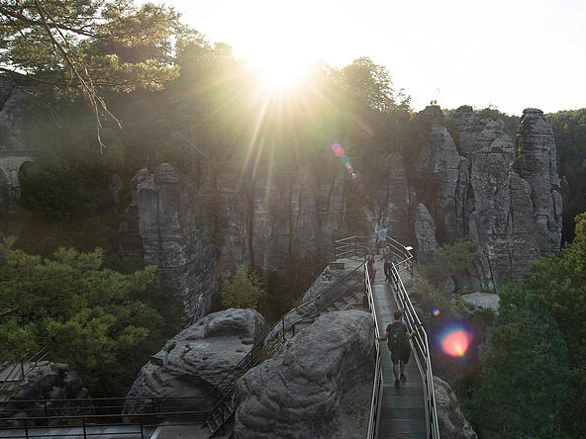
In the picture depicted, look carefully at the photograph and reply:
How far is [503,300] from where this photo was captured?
12.7m

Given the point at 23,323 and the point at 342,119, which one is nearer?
the point at 23,323

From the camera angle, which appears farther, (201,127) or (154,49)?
(154,49)

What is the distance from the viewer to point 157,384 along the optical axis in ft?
41.5

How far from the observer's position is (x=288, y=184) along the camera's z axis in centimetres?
2996

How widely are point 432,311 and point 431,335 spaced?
3.75 feet

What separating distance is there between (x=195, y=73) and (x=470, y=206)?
76.2ft

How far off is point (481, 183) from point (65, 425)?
27.8 m

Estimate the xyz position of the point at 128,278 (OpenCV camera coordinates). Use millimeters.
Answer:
(-6197, 2205, 14881)

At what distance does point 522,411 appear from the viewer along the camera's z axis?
11.1 metres

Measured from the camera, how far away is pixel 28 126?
30924 mm

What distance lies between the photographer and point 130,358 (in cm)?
1867

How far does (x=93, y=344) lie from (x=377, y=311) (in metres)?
8.31

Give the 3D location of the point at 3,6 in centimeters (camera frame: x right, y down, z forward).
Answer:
(-600, -441, 817)

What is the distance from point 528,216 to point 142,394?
28061 millimetres

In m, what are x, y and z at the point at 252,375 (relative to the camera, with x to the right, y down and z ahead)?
(-0.86, 3.32, 8.51)

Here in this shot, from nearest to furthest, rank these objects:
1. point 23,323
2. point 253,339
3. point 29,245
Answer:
point 23,323
point 253,339
point 29,245

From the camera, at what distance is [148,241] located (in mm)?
25986

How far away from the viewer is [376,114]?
3168cm

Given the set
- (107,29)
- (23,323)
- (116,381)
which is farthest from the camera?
(116,381)

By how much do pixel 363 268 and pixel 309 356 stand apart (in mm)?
9626

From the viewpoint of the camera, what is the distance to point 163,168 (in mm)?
26088

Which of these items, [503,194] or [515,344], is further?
[503,194]
